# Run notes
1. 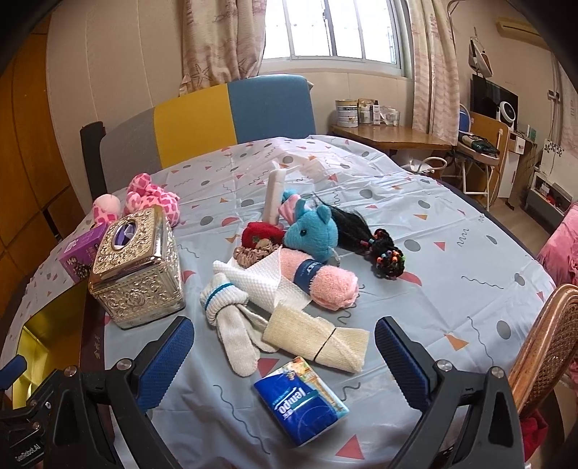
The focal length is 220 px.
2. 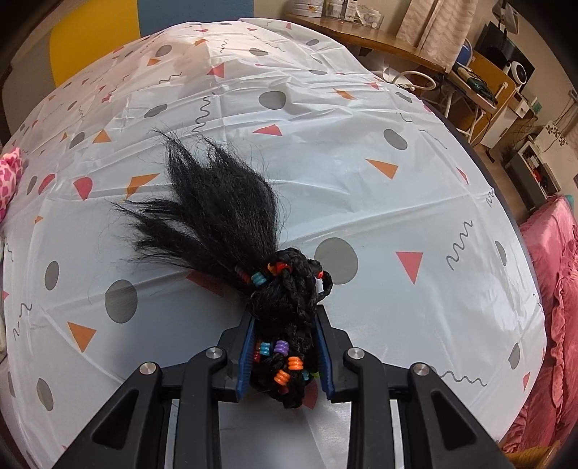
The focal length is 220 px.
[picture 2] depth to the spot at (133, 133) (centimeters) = 18.9
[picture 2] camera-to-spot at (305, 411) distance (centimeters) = 11.3
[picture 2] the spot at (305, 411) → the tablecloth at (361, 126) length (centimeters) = 27.6
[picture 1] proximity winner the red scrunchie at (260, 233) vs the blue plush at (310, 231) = blue plush
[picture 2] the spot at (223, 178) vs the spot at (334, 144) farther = spot at (334, 144)
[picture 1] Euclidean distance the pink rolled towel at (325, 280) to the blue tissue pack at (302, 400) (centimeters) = 13.8
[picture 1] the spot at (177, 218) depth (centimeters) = 44.3
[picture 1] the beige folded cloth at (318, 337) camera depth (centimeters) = 20.9
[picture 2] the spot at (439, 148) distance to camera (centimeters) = 22.5
